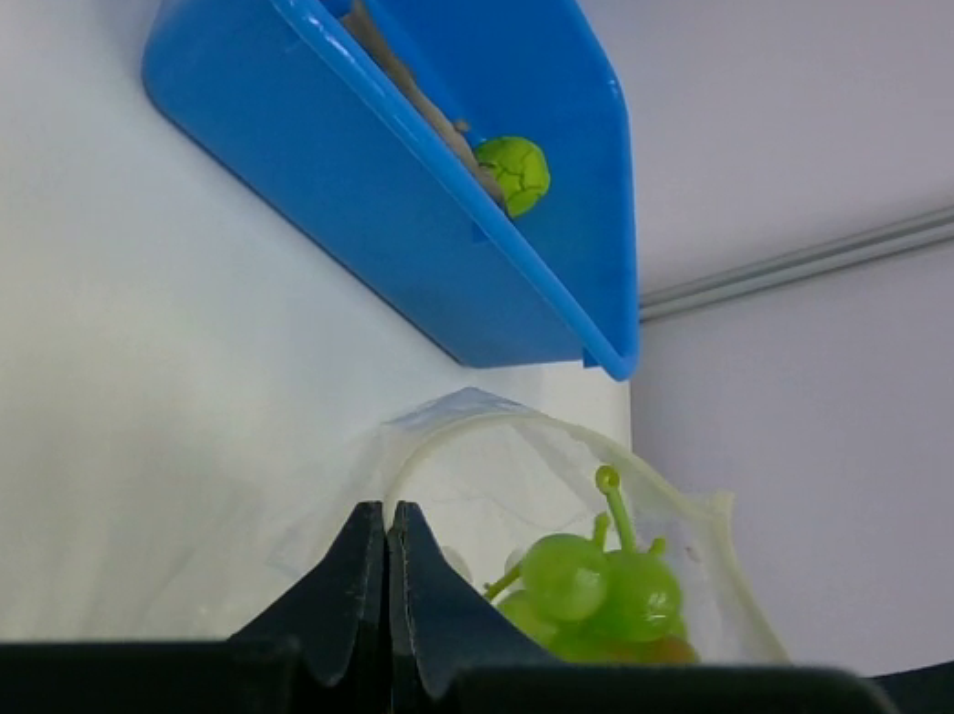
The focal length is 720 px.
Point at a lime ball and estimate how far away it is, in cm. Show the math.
Location: (516, 163)
Edge pixels: (499, 137), (536, 201)
Apparent span = √((536 − 499)² + (201 − 137)²) = 74 px
True span ≈ 6.1 cm
Depth = focal length × true span ÷ apparent span = 720 × 6.1 ÷ 74 = 59.4 cm
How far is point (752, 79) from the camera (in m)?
0.64
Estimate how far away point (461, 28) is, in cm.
57.7
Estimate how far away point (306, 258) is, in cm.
44.5
